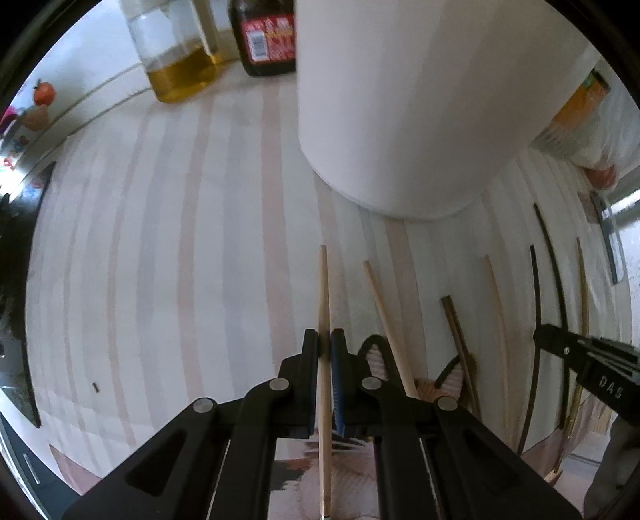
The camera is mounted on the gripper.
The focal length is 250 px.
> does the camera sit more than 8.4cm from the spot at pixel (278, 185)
Yes.
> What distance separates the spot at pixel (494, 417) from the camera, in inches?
5.2in.
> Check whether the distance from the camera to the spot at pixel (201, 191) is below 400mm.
Yes.
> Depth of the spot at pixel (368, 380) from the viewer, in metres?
0.076m.
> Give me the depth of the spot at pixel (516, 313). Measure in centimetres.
15.0cm.
